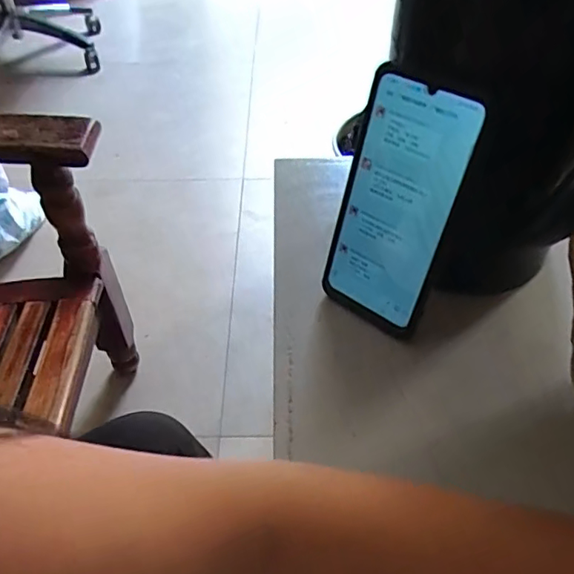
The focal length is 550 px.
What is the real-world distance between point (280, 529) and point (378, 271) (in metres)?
0.231

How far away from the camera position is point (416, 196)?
341 mm

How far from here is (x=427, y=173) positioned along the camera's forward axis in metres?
0.332

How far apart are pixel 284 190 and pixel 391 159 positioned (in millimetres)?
190

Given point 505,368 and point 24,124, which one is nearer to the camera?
point 505,368

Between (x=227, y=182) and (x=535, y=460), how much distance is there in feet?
4.392

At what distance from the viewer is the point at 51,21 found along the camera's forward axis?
219.7 centimetres

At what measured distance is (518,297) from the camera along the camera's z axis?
413mm

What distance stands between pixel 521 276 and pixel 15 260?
1.204 m

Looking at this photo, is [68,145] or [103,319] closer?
[68,145]

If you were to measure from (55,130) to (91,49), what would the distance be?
1872 millimetres

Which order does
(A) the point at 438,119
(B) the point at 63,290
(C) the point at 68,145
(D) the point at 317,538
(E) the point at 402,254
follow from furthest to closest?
(B) the point at 63,290 > (C) the point at 68,145 > (E) the point at 402,254 > (A) the point at 438,119 > (D) the point at 317,538

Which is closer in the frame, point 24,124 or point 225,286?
point 24,124

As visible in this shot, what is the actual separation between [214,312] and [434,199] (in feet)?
2.933

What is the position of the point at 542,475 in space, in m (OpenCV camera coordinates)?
(0.146, 0.108, 0.312)

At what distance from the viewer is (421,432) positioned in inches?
13.15

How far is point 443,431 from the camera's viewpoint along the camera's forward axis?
1.094 ft

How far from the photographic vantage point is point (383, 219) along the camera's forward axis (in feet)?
1.181

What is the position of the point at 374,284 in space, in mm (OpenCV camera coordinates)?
(62, -2, 382)

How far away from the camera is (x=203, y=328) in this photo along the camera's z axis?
3.811 ft

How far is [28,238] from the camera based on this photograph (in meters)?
1.310

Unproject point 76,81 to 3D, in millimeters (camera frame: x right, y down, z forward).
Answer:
(-917, -894, 2372)

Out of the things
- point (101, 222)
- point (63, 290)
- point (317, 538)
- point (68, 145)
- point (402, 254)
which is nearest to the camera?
point (317, 538)
